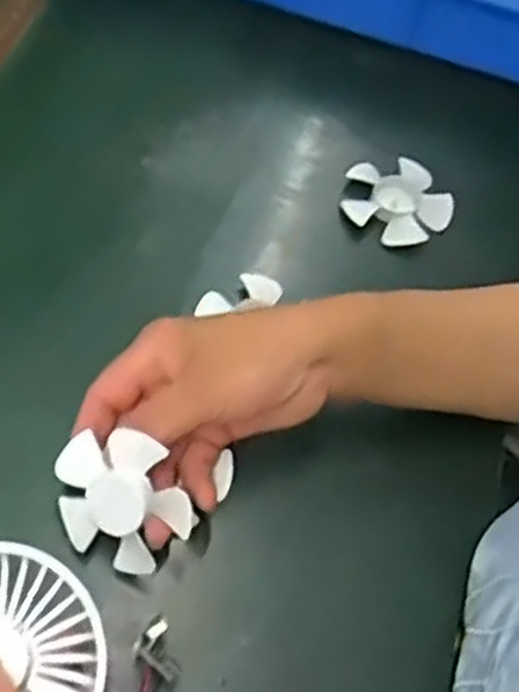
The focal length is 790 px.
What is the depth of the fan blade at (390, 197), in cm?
53.4
